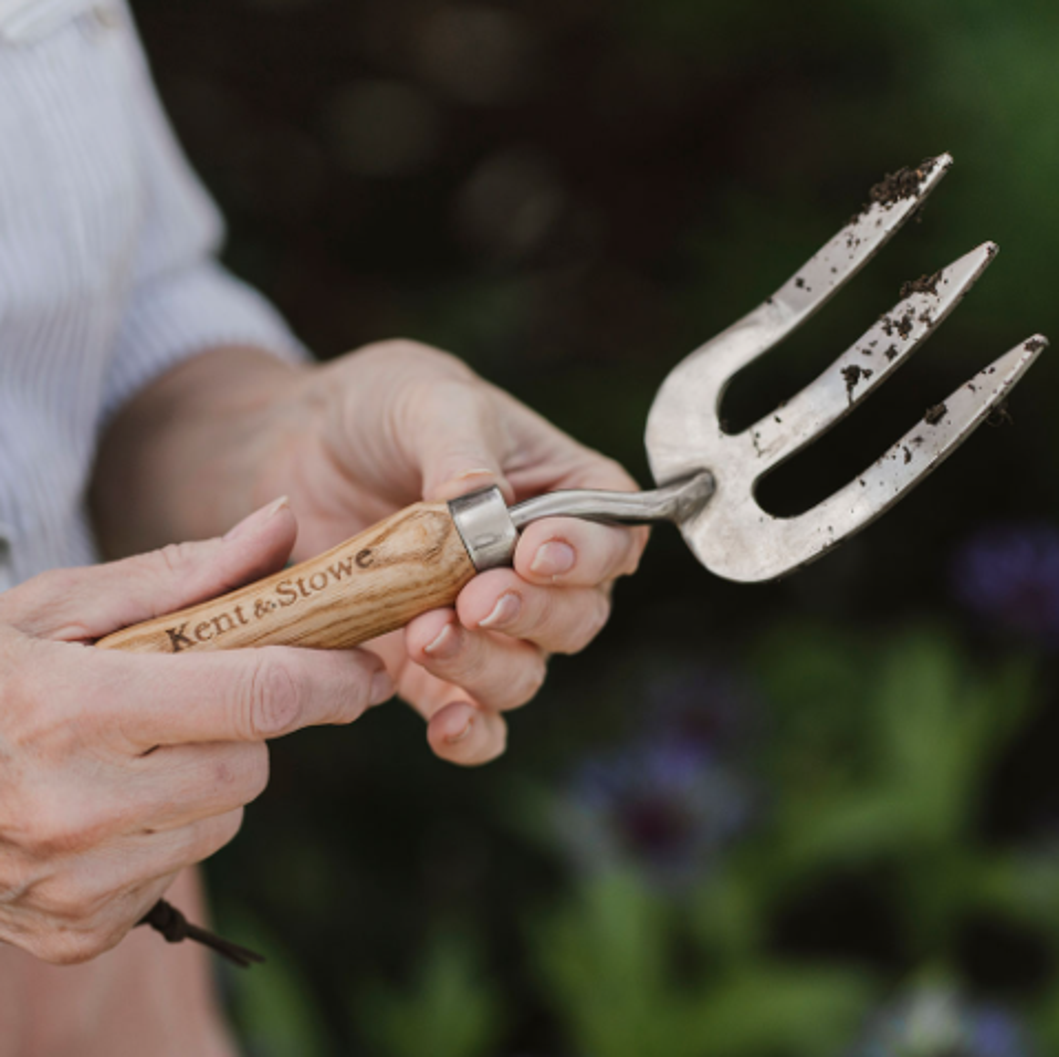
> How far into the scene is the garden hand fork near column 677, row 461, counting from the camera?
17.4 in
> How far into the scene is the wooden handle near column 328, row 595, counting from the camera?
15.7 in
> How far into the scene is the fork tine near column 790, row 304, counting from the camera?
17.7 in
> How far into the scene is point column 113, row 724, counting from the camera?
14.7 in
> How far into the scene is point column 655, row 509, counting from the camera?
17.0 in
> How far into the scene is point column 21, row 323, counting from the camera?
18.0 in
